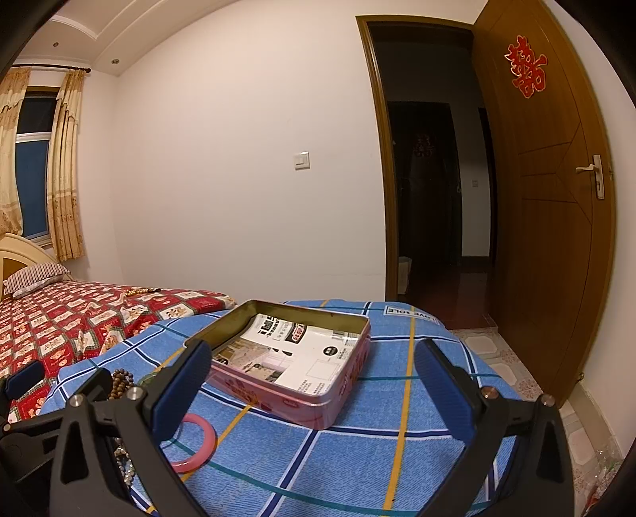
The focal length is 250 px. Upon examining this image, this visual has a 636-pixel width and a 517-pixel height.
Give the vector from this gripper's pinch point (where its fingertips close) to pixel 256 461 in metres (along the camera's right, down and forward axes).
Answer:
(-0.045, 0.119, 0.022)

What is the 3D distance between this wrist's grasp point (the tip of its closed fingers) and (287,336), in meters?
0.22

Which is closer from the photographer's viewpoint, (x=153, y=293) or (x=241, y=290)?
(x=153, y=293)

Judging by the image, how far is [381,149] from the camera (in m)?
1.11

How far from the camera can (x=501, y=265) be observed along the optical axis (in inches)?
46.11

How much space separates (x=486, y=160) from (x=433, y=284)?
1.70m

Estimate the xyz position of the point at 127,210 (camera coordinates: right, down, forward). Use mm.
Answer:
(-1607, -533, 1653)

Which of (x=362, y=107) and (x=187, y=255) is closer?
(x=362, y=107)

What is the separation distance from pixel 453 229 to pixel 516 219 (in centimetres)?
162.0

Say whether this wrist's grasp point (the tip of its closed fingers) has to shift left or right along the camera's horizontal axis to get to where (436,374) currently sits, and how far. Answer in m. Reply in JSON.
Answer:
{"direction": "right", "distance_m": 0.048}

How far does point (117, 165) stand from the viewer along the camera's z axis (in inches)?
61.45

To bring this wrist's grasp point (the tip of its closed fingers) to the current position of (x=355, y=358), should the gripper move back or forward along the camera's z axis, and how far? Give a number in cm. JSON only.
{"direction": "forward", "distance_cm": 10.5}

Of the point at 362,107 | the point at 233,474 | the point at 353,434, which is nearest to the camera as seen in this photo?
the point at 233,474

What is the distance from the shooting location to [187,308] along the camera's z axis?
0.51 meters

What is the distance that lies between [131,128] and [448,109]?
3.32m

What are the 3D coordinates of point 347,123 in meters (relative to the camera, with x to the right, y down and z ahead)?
(0.197, -0.784, 1.115)

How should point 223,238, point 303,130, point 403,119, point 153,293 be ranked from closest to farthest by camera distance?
1. point 153,293
2. point 303,130
3. point 223,238
4. point 403,119

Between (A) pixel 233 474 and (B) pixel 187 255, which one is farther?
(B) pixel 187 255

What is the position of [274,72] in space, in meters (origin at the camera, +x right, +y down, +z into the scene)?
(-0.220, -1.204, 1.096)

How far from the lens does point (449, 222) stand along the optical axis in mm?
2456

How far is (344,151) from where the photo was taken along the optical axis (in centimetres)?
116.6

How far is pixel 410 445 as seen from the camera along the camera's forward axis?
0.15 metres

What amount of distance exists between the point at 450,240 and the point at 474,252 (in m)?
0.39

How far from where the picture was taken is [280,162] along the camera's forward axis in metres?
1.26

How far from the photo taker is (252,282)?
152.3 centimetres

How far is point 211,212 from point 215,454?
1.51 m

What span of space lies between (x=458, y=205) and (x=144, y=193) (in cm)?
315.4
